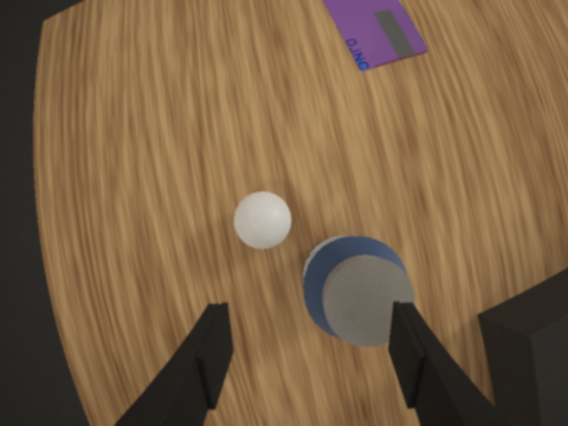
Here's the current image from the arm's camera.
The distance from the camera to the ball near (262, 220) comes out to 7.0 in.
In the depth comparison of the bottle near (355, 288) and the card near (376, 31), the closer one is the bottle.
In camera coordinates, the surface at (508, 147) has a depth of 7.9 in.
The distance from the camera to the surface at (427, 178) is 8.0 in.
The distance of the bottle near (355, 288) from the ball near (262, 220) is about 3.1 in.
Measured in 3D, the distance from the card near (376, 31) to the surface at (508, 147) is 4.8 in.
A string stretched from the surface at (233, 95) to the surface at (62, 273) would measure 6.9 in.
